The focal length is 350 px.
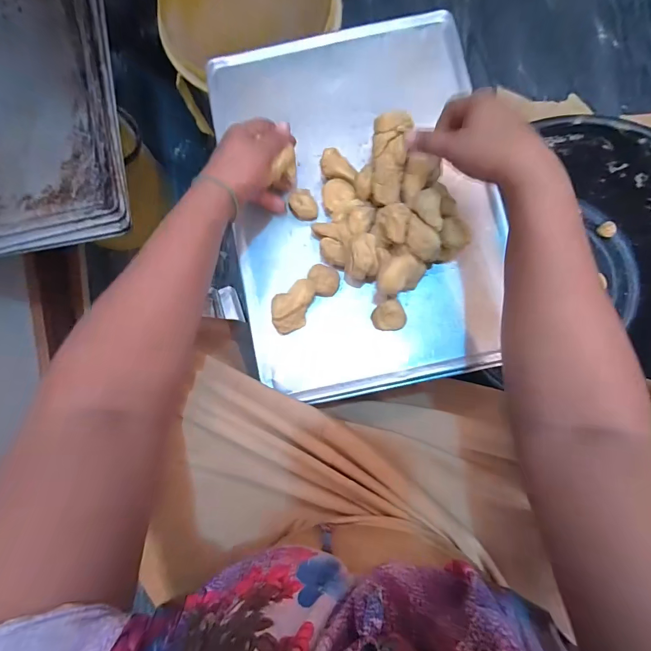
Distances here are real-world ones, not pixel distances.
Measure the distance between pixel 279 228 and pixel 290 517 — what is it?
33.1 cm

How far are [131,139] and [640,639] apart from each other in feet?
2.860

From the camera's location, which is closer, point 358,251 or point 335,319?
point 358,251

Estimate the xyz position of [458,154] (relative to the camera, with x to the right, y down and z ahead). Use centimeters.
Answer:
(11.8, -15.0, 30.6)

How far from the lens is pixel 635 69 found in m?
0.792

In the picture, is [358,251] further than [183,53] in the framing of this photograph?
No

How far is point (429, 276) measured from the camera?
1.406ft

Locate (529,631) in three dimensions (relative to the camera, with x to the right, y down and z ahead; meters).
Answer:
(0.129, 0.193, 0.216)

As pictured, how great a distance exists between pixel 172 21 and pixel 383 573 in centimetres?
78.4

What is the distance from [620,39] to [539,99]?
0.245 meters

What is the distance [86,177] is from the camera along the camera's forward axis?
522 mm

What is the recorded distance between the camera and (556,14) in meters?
0.831

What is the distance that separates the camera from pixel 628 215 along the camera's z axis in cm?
72.6

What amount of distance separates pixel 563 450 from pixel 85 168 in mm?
657

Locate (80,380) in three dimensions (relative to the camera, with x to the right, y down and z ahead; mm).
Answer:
(-174, 40, 264)

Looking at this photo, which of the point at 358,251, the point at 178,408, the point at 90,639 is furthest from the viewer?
the point at 358,251

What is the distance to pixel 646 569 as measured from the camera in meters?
0.182

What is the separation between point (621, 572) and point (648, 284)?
781 millimetres

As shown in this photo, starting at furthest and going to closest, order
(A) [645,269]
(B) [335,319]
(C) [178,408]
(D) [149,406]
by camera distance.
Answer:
(A) [645,269] → (B) [335,319] → (C) [178,408] → (D) [149,406]

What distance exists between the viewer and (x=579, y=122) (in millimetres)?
645

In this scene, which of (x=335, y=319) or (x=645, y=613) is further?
(x=335, y=319)

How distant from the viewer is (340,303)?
1.435ft

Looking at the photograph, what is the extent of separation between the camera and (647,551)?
186 mm
